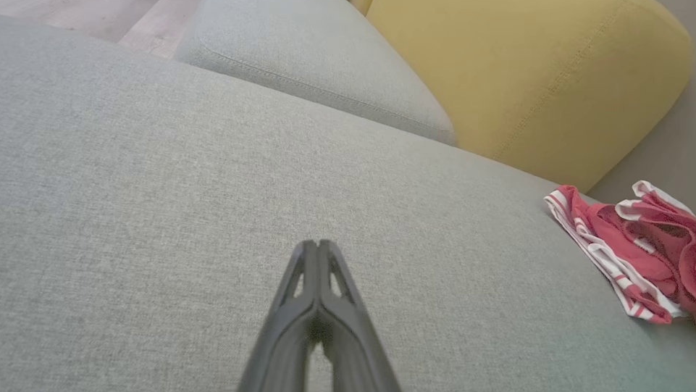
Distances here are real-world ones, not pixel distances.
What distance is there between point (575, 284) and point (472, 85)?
59.4 centimetres

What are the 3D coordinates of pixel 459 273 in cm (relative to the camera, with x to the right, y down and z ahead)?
(8.5, 6.0, 27.5)

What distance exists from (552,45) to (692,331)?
500 mm

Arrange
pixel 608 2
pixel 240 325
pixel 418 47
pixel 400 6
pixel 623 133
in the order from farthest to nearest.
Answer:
pixel 400 6 → pixel 418 47 → pixel 623 133 → pixel 608 2 → pixel 240 325

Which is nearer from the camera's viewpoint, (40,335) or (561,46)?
(40,335)

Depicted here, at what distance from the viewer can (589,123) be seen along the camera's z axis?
709 mm

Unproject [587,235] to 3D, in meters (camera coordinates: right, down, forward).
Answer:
(0.268, 0.044, 0.413)

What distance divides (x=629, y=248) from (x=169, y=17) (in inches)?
71.65

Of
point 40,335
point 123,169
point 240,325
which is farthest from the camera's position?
point 123,169

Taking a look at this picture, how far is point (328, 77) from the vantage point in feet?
2.11

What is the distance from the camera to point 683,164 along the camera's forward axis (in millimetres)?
721

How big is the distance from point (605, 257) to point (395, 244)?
0.28 m

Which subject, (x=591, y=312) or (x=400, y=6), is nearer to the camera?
(x=591, y=312)

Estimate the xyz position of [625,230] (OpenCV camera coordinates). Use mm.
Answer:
(300, 37, 400)

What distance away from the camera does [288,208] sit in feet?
0.82

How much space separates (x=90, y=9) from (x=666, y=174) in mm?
1847

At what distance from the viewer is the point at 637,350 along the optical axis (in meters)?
0.31

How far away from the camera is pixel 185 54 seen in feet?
1.90

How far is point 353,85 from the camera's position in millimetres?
662

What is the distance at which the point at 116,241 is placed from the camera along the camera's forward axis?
17.5 cm

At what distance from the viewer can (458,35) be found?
923mm

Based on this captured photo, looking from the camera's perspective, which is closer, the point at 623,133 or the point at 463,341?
the point at 463,341
